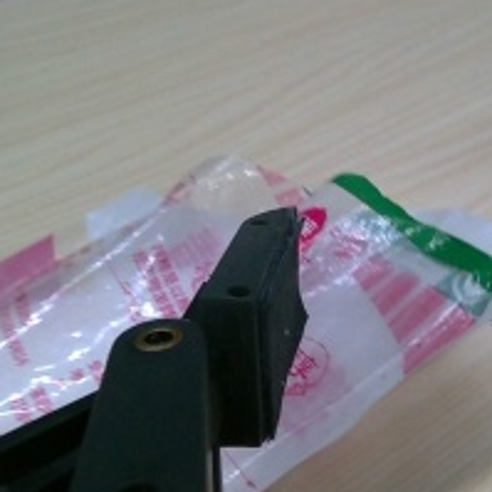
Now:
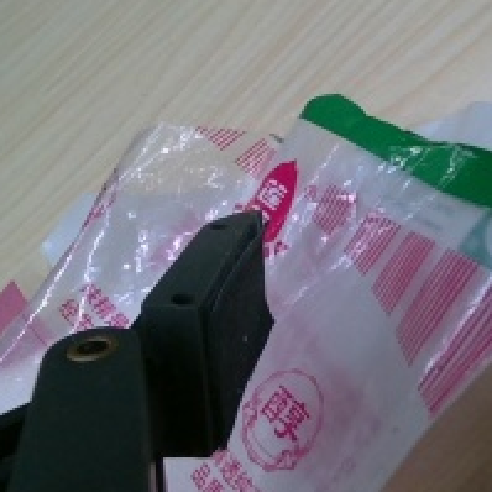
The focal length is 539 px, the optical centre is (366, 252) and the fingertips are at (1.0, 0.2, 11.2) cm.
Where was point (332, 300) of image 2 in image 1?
[340, 300]
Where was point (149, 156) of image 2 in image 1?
[221, 174]
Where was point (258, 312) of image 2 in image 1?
[296, 308]
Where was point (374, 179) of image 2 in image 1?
[381, 235]
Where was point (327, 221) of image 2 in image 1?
[342, 252]
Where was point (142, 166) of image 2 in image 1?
[214, 179]
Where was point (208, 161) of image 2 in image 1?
[259, 191]
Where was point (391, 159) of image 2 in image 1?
[395, 226]
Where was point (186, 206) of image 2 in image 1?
[238, 216]
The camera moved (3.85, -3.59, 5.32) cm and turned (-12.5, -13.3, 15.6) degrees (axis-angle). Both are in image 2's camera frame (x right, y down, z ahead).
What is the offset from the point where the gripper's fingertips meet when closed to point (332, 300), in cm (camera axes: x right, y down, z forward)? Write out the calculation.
In image 1: (340, 300)
Lens distortion: small
Corrected for the turn = (340, 300) rotated by (12.5, 13.3, -15.6) degrees = (463, 171)
Shift in x = 463 − 332 = 131 px
Pixels from centre = 463 − 366 = 97 px
Depth = (focal length × move right − pixels from centre × move ahead) ÷ shift = (539 × 3.85 − 97 × 5.32) ÷ 131 = (2075.15 − 516.04) ÷ 131 = 1559.11 ÷ 131 = 11.9 cm
Right of the camera = (x − centre x) × depth ÷ focal length = (332 − 366) × 11.9 ÷ 539 = -0.8 cm
Down from the camera = (y − centre y) × depth ÷ focal length = (300 − 252) × 11.9 ÷ 539 = 1.1 cm
From the fingertips = (right, down, depth) − fingertips = (-0.8, 1.1, 11.9) − (1.0, 0.2, 11.2) = (-1.8, 0.9, 0.7) cm
Is that point where the fingertips would close? maybe
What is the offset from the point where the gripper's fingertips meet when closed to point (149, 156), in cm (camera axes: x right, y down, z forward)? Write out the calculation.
In image 1: (221, 174)
Lens distortion: small
Corrected for the turn = (221, 174) rotated by (12.5, 13.3, -15.6) degrees = (313, 81)
Shift in x = 313 − 149 = 164 px
Pixels from centre = 313 − 366 = -53 px
Depth = (focal length × move right − pixels from centre × move ahead) ÷ shift = (539 × 3.85 − (-53) × 5.32) ÷ 164 = (2075.15 − (-281.96)) ÷ 164 = 2357.11 ÷ 164 = 14.4 cm
Right of the camera = (x − centre x) × depth ÷ focal length = (149 − 366) × 14.4 ÷ 539 = -5.8 cm
Down from the camera = (y − centre y) × depth ÷ focal length = (156 − 252) × 14.4 ÷ 539 = -2.6 cm
From the fingertips = (right, down, depth) − fingertips = (-5.8, -2.6, 14.4) − (1.0, 0.2, 11.2) = (-6.8, -2.8, 3.2) cm
Is that point where the fingertips would close? no
